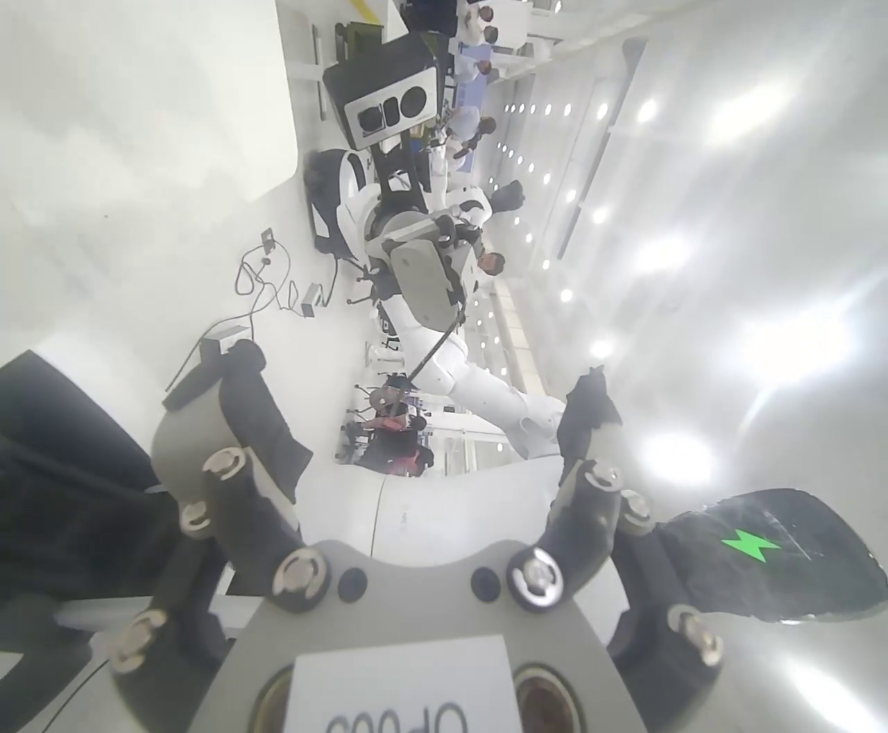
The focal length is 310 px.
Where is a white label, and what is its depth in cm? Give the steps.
Location: (454, 686)
Edges: (292, 684), (513, 684)
Apparent size = 513 − 292 = 221 px
Actual size ≈ 3.3 cm
Depth = focal length × actual size / apparent size = 310 × 3.3 / 221 = 4.6 cm
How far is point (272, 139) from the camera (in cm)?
46.6
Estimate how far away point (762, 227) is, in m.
3.343
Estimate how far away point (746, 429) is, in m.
3.460
